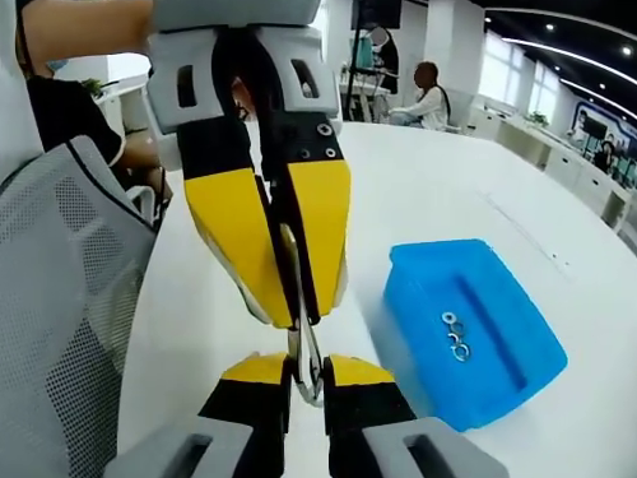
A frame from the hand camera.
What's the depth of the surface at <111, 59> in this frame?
Maybe 260.5 centimeters.

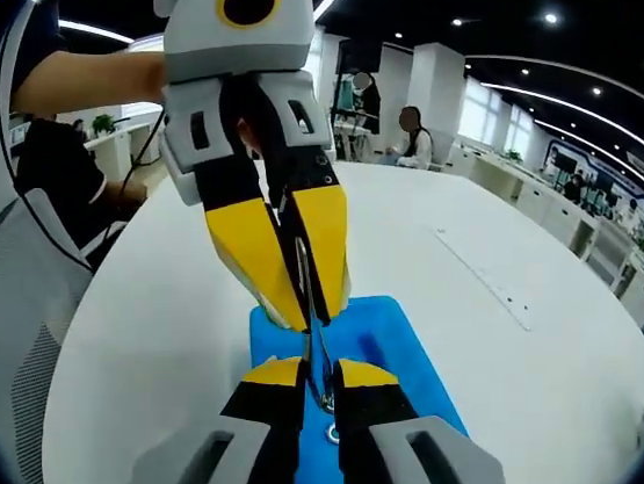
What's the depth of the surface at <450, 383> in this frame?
Maybe 18.3 centimeters.

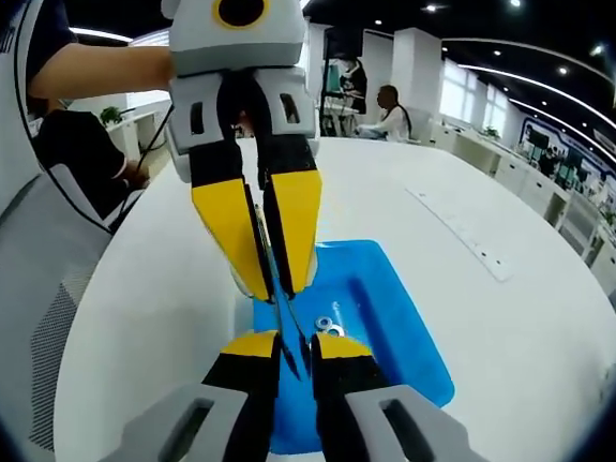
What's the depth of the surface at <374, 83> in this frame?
Maybe 368.8 centimeters.

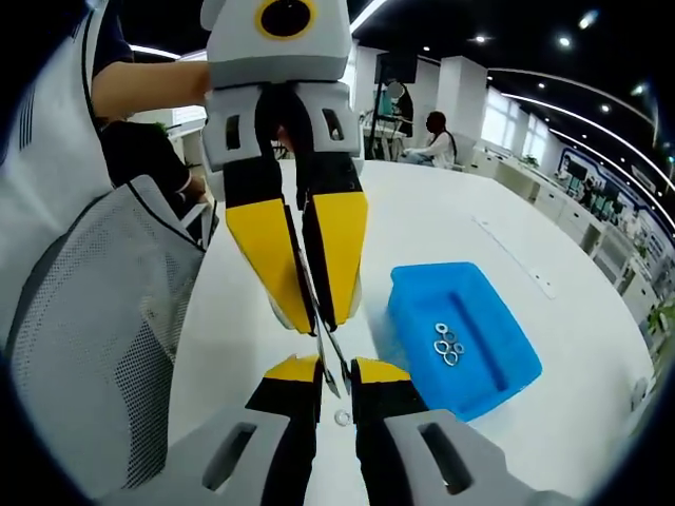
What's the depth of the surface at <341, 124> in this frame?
Maybe 9.3 centimeters.

